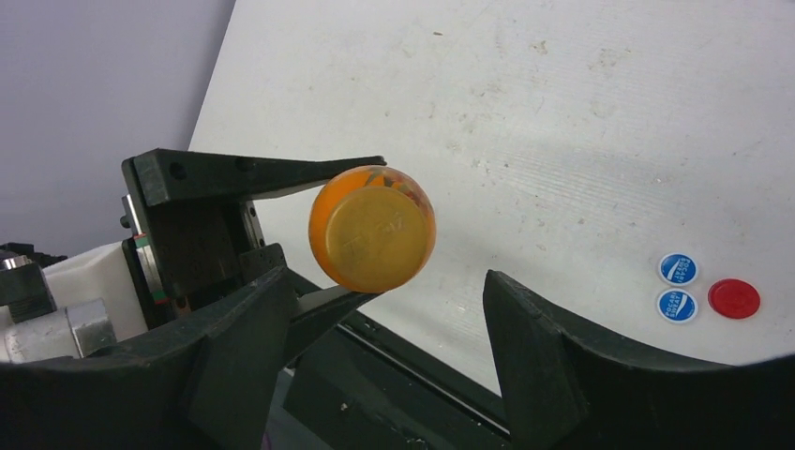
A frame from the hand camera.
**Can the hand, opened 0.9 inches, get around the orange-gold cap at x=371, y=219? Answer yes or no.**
No

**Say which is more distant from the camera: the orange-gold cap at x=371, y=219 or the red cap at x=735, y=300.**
My answer is the red cap.

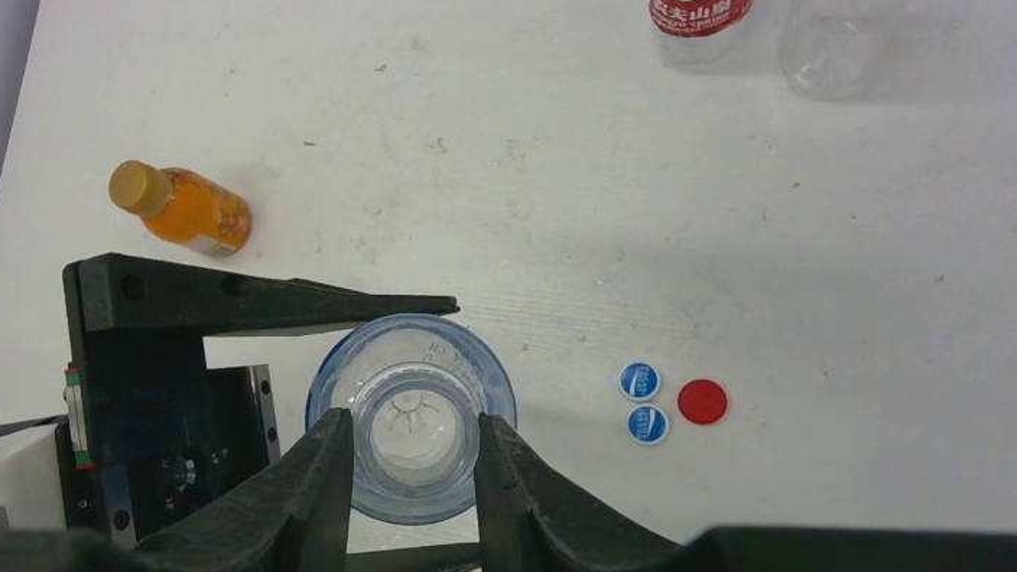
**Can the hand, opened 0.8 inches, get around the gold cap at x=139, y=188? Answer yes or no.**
No

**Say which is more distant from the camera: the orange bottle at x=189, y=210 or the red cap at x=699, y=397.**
My answer is the orange bottle.

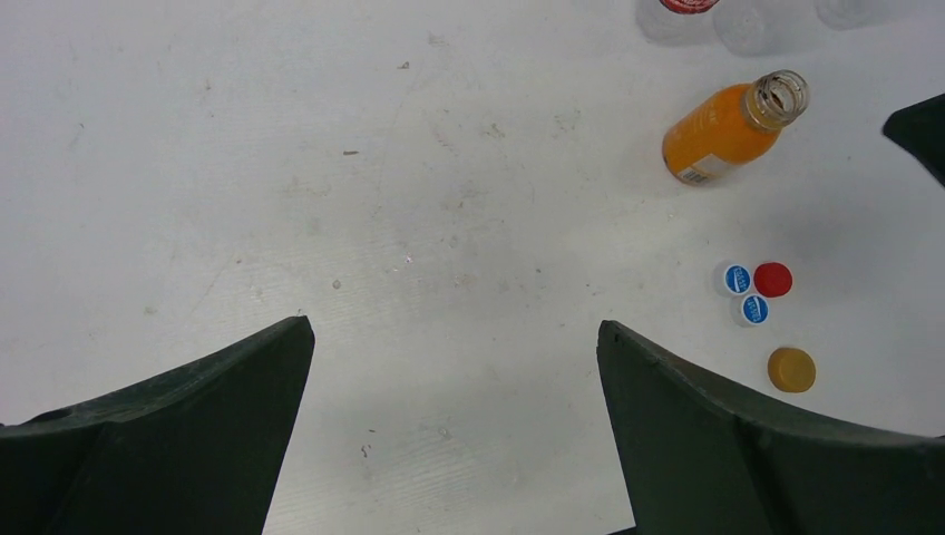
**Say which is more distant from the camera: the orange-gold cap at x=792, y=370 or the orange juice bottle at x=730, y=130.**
My answer is the orange-gold cap.

